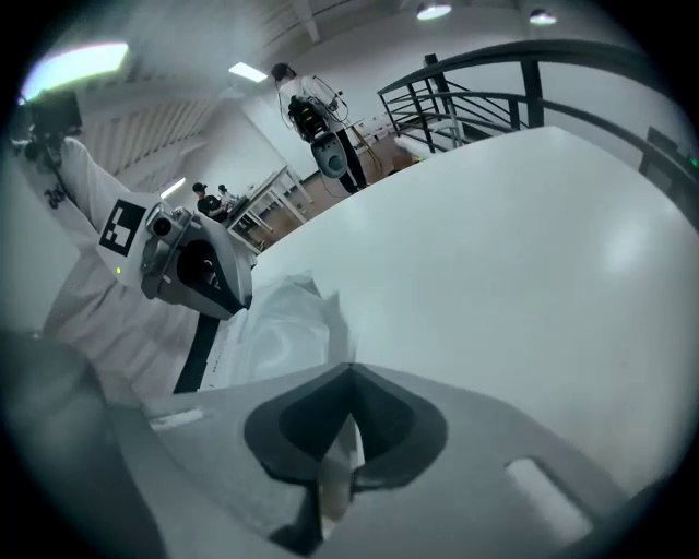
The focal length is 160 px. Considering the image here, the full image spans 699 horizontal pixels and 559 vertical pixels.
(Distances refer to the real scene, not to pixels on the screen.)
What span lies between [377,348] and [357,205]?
205 mm

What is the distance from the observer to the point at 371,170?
251.4cm

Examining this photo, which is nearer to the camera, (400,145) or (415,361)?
(415,361)

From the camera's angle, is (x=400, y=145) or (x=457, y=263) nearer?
(x=457, y=263)

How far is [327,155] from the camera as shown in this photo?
1516 millimetres

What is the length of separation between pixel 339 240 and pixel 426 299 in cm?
13.8

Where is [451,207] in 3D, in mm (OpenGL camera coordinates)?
(105, 76, -149)

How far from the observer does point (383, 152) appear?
274.5cm

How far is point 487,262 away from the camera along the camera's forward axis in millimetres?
106

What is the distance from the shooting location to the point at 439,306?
0.111m

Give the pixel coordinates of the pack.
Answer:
(279, 328)

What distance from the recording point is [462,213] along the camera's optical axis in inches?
5.47

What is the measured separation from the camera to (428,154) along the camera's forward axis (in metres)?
1.578

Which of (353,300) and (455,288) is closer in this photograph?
(455,288)

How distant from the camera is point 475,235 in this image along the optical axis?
0.399 ft

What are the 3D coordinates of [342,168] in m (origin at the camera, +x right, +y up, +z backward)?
(-0.096, 1.222, -1.590)

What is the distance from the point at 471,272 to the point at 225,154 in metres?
5.825

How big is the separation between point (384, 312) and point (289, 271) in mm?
164
